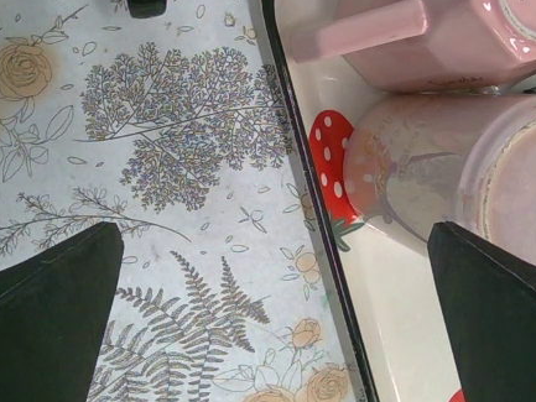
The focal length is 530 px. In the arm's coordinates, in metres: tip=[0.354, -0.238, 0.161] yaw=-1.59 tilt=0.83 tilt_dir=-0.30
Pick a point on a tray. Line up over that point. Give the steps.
Tray: at (390, 303)
Spot straight below the gripper: (201, 171)
Offset right in the picture ≈ 0.115 m
Offset up in the picture ≈ -0.084 m
Picture right, in the arm's axes = (cos(yaw), sin(yaw)) = (cos(-1.59), sin(-1.59)) = (-0.019, -1.000)
Picture up, in the arm's axes = (-sin(yaw), cos(yaw)) = (1.000, -0.019)
Move = offset right × picture right + offset up × picture up = 0.115 × (-0.019, -1.000) + (-0.084) × (1.000, -0.019) = (-0.086, -0.113) m
Target = tip + move = (0.354, -0.238) + (-0.086, -0.113) = (0.268, -0.351) m
Length of the move = √((-0.086)² + (-0.113)²) = 0.142 m
Lined up to begin with (within 0.02 m)? 0.142 ≥ 0.02, so no
